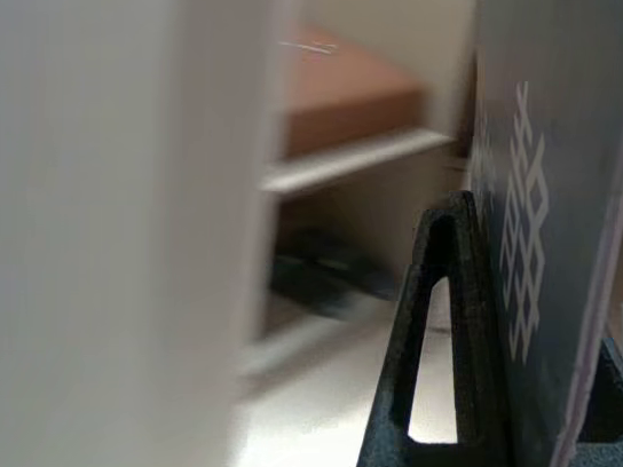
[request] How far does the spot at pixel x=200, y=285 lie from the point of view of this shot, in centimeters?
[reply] 71.2 cm
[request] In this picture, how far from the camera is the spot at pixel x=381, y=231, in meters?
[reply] 1.551 m
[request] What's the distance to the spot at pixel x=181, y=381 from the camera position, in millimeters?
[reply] 764 mm
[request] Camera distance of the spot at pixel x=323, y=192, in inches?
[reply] 64.2 in
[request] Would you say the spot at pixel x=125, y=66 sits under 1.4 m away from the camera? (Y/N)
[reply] Y
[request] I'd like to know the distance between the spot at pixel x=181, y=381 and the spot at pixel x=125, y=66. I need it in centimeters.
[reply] 34.1 cm
